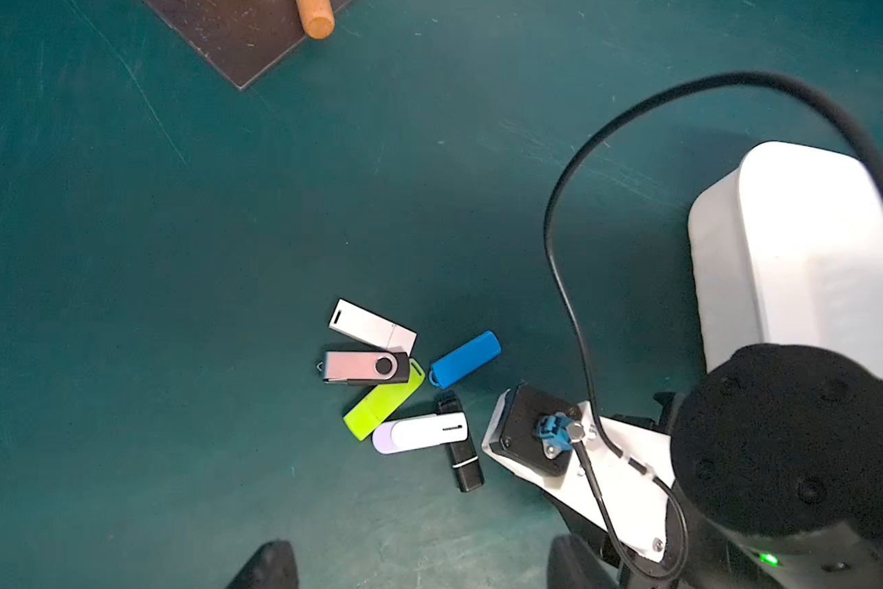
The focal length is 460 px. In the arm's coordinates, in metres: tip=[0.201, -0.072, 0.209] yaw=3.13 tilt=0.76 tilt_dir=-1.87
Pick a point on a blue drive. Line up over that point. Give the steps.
Blue drive: pixel (481, 348)
Going straight down, the gripper lands at: (341, 439)
Gap right in the picture: about 0.090 m
Gap up in the picture: about 0.053 m
Picture right, in the arm's axes = (cos(yaw), sin(yaw)) = (cos(3.13), sin(3.13)) = (-1.000, 0.012)
Picture up, in the arm's axes = (-sin(yaw), cos(yaw)) = (-0.012, -1.000)
Move = gap right * picture right + gap up * picture up = 0.090 * (-1.000, 0.012) + 0.053 * (-0.012, -1.000) = (-0.091, -0.052) m
Goal = tip + move = (0.201, -0.072) + (-0.091, -0.052) = (0.110, -0.124) m
Length of the move = sqrt((-0.091)^2 + (-0.052)^2) = 0.105 m
Lined up to begin with (within 0.02 m)? 0.105 >= 0.02, so no
